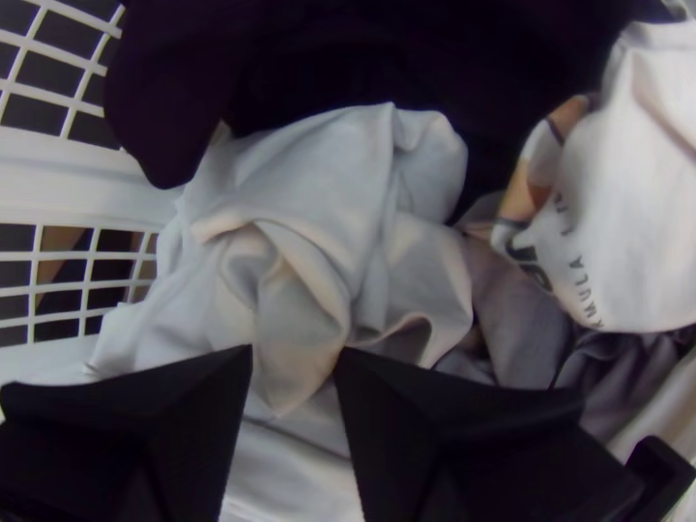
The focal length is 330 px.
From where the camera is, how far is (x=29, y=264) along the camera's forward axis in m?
0.118

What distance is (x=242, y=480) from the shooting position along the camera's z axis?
101 millimetres

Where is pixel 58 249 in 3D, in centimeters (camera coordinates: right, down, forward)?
(-16.1, -0.7, 13.5)

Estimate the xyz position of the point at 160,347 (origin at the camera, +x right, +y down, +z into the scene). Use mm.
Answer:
(-83, 39, 129)

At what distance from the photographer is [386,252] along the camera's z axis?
0.124 metres

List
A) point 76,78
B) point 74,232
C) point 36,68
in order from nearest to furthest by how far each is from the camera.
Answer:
point 36,68 < point 76,78 < point 74,232

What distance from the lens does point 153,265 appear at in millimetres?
214

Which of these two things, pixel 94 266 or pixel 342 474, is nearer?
pixel 342 474

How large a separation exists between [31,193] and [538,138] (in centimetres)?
20.7

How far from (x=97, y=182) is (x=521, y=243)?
0.194 meters

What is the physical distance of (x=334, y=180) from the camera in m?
0.118

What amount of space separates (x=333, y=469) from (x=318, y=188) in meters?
0.103

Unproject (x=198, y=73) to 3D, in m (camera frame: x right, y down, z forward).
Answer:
(-0.050, -0.067, 0.096)

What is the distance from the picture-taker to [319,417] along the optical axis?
0.113 m

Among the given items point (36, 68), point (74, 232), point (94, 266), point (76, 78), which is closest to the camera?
point (36, 68)

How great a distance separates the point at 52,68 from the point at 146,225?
127mm

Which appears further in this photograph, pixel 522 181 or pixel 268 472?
pixel 268 472

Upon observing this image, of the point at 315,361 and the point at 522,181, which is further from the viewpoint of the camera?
the point at 315,361

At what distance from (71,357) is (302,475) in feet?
0.578

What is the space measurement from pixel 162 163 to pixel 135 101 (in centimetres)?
3.0

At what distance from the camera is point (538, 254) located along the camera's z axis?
0.250 feet

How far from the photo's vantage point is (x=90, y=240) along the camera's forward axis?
0.155 m

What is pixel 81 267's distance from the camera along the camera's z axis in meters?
0.156
